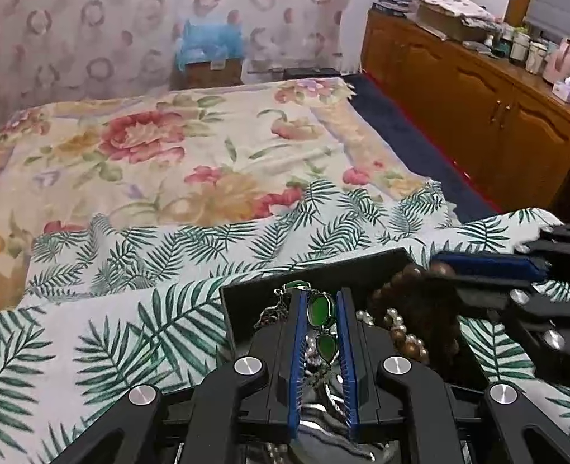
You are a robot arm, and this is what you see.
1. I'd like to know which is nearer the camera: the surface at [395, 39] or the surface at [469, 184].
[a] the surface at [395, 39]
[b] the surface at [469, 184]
b
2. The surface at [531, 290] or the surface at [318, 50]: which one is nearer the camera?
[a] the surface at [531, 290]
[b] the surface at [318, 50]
a
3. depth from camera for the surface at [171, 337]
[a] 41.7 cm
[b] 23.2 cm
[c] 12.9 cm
b
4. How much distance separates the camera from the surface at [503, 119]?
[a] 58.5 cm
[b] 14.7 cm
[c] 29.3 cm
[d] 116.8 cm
d
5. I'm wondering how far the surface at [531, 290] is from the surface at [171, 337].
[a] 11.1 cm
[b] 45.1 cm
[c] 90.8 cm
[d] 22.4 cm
d
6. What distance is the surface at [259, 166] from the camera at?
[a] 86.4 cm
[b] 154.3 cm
a
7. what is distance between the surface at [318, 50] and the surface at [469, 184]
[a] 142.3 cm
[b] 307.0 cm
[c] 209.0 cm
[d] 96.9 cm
a
